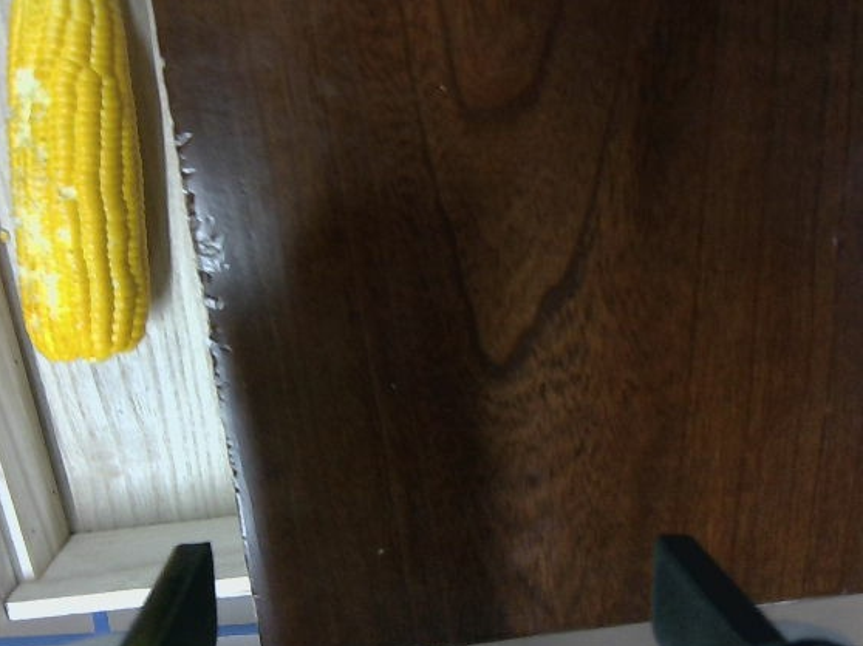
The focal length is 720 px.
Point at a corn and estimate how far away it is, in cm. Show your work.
Pixel: (78, 195)
Opposite edges: (10, 145), (136, 137)
Apparent size = √((136 - 10)² + (145 - 137)²) = 126 px
True size ≈ 4.7 cm
Depth = focal length × true size / apparent size = 720 × 4.7 / 126 = 26.9 cm
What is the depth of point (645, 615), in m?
0.30
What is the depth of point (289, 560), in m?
0.27
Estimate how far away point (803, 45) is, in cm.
23.7
